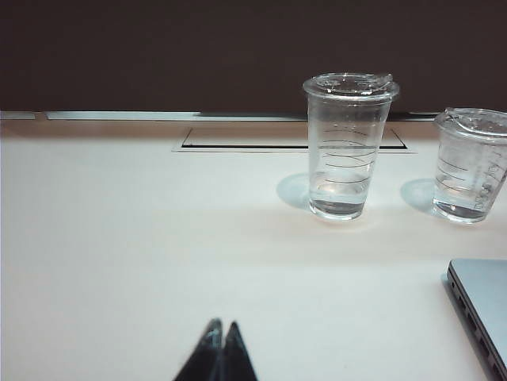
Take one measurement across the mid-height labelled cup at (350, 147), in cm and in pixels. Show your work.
Actual size: about 16.1 cm
Opposite edges: (350, 73), (350, 218)
Size in pixels = 218 - 73 = 145 px
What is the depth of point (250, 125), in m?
0.710
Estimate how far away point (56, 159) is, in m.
0.578
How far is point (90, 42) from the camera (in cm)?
63.9
